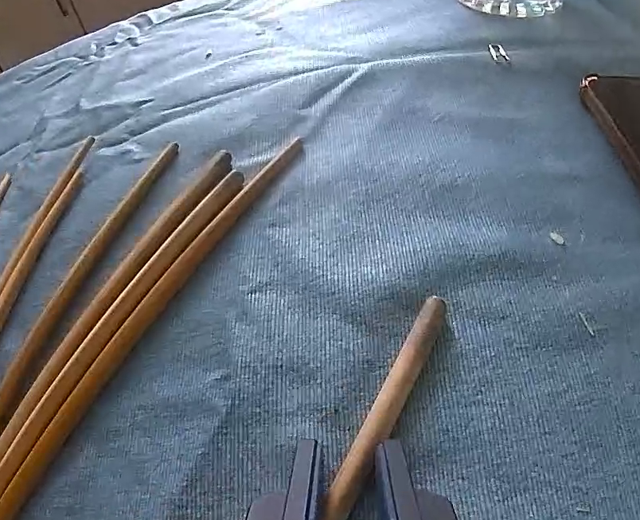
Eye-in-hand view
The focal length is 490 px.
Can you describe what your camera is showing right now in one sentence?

A slender wooden stick sits between my gripper's two dark jaws, with a group of similar sticks to the left on a ribbed blue-grey cloth, and part of a clear object and a dark brown item near the edges.

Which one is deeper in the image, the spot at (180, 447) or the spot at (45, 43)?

the spot at (45, 43)

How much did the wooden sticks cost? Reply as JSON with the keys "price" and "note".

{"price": null, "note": "The price can't be told from the photo."}

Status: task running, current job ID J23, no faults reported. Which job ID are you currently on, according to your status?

The current job ID is J23.

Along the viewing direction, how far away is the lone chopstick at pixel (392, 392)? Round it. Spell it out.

thirteen centimetres

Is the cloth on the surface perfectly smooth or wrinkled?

It is wrinkled, with visible creases towards the back.

